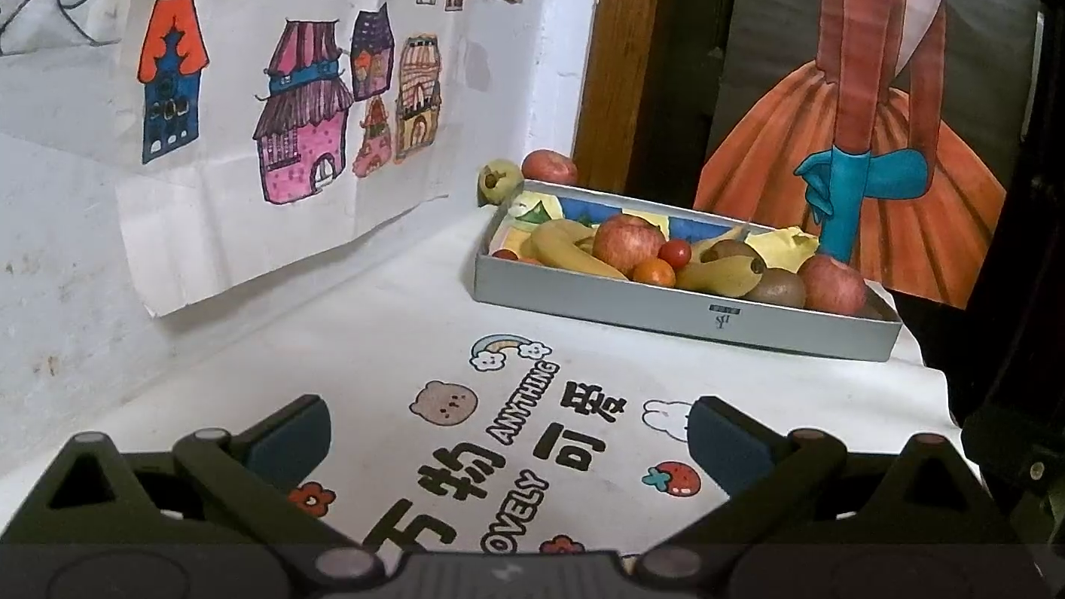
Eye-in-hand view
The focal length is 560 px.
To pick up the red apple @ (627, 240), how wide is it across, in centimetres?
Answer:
4.9
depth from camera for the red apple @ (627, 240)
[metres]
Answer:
0.434
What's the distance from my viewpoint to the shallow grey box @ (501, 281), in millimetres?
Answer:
402
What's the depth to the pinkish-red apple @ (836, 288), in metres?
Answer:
0.399
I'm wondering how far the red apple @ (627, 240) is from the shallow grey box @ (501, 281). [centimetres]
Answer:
10.8
